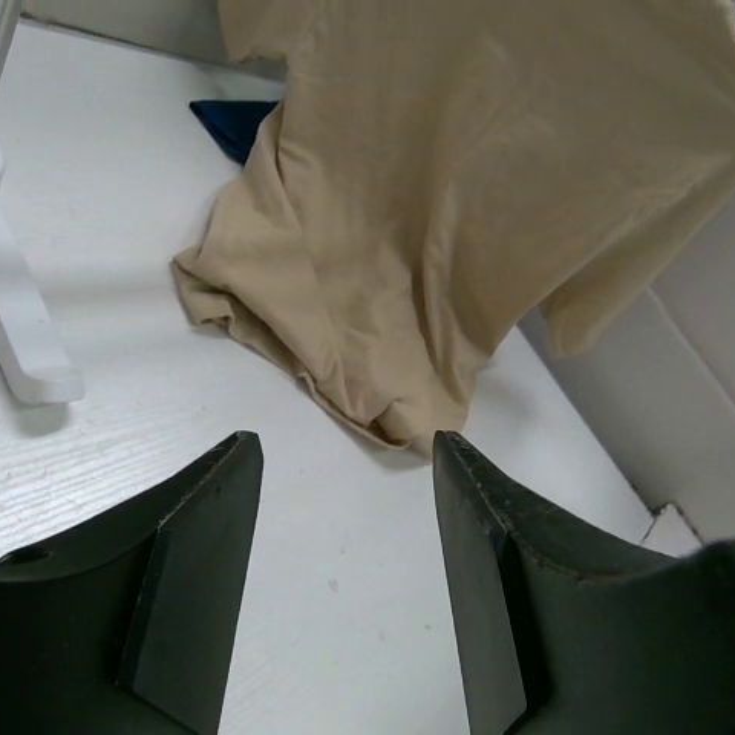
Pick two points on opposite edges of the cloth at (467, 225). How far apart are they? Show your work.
Physical size ~ 42.0 cm
Endpoints: (210, 225), (700, 225)
Size in pixels = 700 - 210 = 490 px
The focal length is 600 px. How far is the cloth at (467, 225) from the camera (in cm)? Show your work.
Depth = focal length * physical size / size in pixels = 600 * 42.0 / 490 = 51.4 cm
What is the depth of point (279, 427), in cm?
44.5
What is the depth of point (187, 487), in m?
0.103
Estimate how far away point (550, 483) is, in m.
0.623
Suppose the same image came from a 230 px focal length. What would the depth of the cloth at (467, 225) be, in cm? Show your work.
Depth = focal length * physical size / size in pixels = 230 * 42.0 / 490 = 19.7 cm
